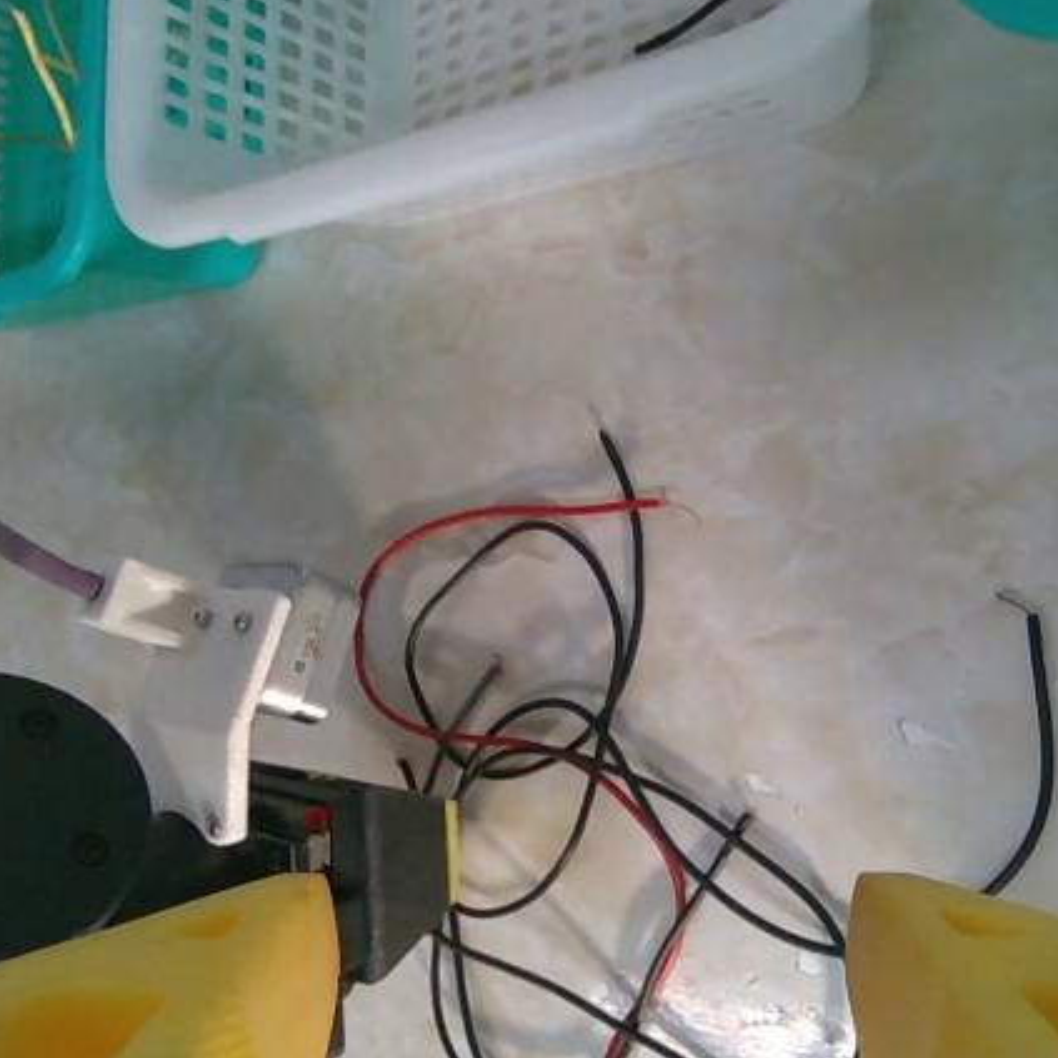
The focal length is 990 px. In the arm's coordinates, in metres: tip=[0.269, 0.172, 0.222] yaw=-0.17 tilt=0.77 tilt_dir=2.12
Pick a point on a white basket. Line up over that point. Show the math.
White basket: at (298, 83)
Going straight down, the gripper lands at: (993, 741)
Error right in the image ≈ -0.227 m
Error up in the image ≈ 0.239 m
Image right, in the arm's axes = (cos(yaw), sin(yaw)) = (cos(-0.17), sin(-0.17)) = (0.986, -0.169)
Image up, in the arm's axes = (-sin(yaw), cos(yaw)) = (0.169, 0.986)
Move = error right · image right + error up · image up = -0.227 · (0.986, -0.169) + 0.239 · (0.169, 0.986) = (-0.183, 0.274) m
New position = tip + move = (0.269, 0.172) + (-0.183, 0.274) = (0.086, 0.446) m
Distance to move = √((-0.183)² + 0.274²) = 0.329 m
Already lined up (within 0.02 m)? 0.329 ≥ 0.02, so no
